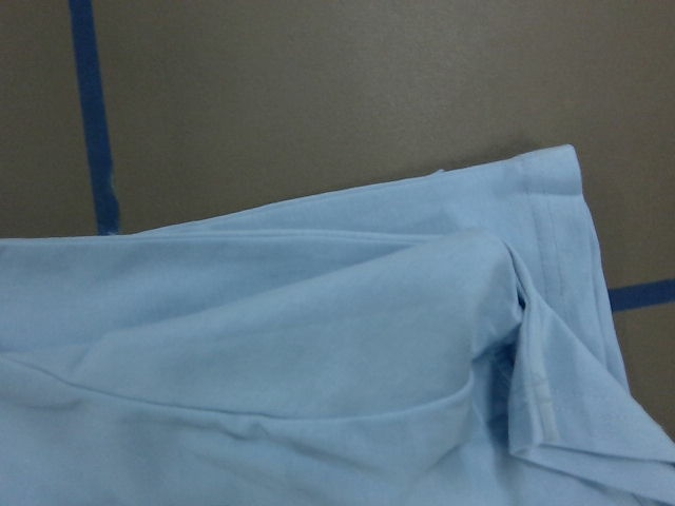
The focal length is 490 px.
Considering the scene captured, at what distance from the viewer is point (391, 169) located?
21.0cm

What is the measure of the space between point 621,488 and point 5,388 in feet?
0.825

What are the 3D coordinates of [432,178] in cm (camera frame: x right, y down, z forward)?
(4.0, -3.1, 20.8)

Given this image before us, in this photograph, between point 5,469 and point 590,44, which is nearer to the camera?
point 5,469

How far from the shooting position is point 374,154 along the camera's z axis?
0.211m

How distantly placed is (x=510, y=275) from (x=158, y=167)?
155 mm

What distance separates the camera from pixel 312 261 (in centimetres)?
20.2

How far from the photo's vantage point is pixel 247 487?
7.73 inches

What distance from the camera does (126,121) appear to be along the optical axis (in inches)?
8.29

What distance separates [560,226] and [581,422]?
81mm

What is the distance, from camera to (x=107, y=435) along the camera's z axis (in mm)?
195

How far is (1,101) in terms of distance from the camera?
20.6cm

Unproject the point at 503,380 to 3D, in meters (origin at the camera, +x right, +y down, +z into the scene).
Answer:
(0.069, 0.054, 0.203)

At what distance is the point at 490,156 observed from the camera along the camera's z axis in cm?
21.2

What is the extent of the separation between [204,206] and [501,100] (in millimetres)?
137

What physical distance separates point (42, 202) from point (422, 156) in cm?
16.3

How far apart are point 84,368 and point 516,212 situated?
188mm

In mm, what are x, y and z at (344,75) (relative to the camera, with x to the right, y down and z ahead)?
(2, -77, 214)

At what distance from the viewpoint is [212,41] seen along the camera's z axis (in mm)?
213
